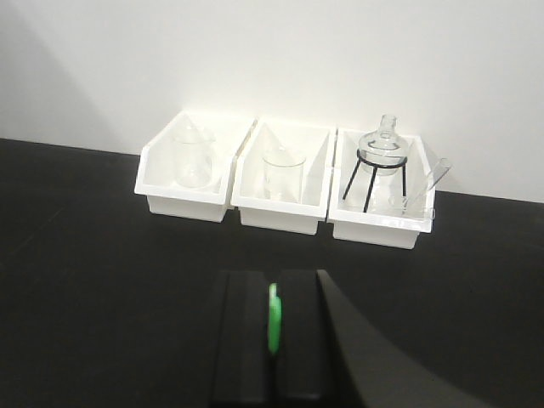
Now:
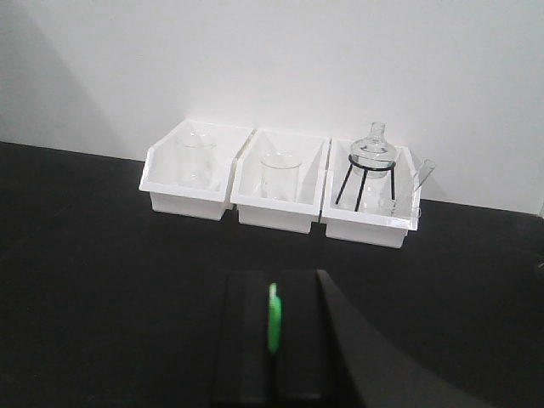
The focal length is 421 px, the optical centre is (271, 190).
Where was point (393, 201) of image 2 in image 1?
[404, 197]
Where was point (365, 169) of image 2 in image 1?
[375, 166]
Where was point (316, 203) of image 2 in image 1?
[323, 205]
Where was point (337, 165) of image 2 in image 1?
[345, 156]
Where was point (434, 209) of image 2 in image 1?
[450, 203]
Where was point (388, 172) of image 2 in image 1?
[400, 168]
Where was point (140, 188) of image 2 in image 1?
[136, 190]
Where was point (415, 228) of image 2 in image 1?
[428, 230]
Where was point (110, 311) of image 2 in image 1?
[104, 332]
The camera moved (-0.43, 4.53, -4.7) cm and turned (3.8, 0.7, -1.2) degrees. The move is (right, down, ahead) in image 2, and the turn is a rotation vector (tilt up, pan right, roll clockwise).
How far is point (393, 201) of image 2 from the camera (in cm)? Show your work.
Match in image 1: (404, 197)
Lens distortion: small
Without the rotation = (404, 197) rotated by (-3.8, -0.7, 1.2) degrees = (398, 228)
Shift in y = 228 - 201 = 27 px
Pixels from centre = 228 - 190 = 38 px
Depth = (focal length * move down - pixels from centre * move ahead) / shift = (421 * 4.53 - 38 * (-4.7)) / 27 = (1907.13 - (-178.6)) / 27 = 2085.73 / 27 = 77.2 cm
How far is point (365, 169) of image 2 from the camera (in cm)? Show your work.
Match in image 1: (375, 166)
Lens distortion: small
Without the rotation = (375, 166) rotated by (-3.8, -0.7, 1.2) degrees = (370, 196)
Shift in y = 196 - 169 = 27 px
Pixels from centre = 196 - 190 = 6 px
Depth = (focal length * move down - pixels from centre * move ahead) / shift = (421 * 4.53 - 6 * (-4.7)) / 27 = (1907.13 - (-28.2)) / 27 = 1935.33 / 27 = 71.7 cm
